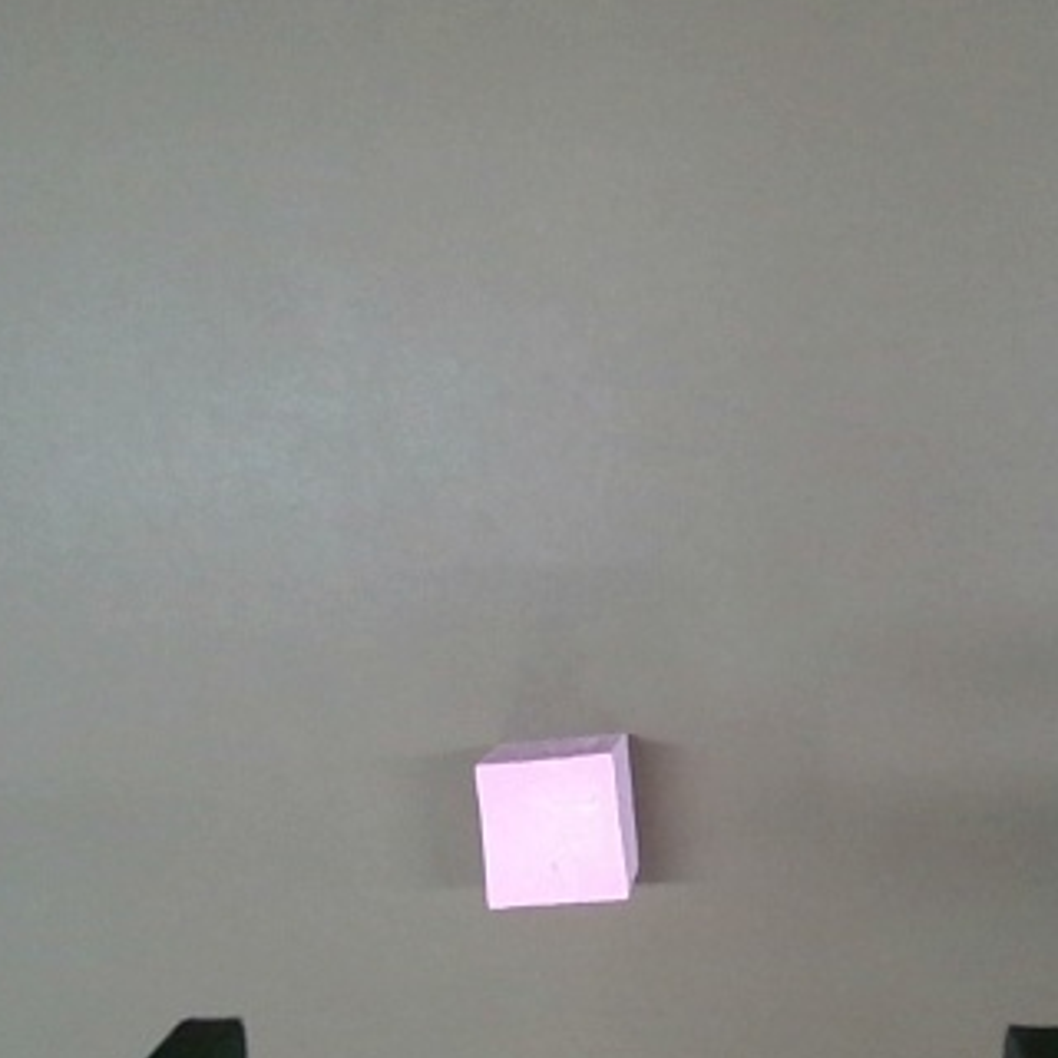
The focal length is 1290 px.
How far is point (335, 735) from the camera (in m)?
0.595
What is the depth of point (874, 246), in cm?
57.5
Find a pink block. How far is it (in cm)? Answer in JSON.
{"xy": [557, 798], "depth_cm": 53.5}
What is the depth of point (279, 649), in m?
0.592
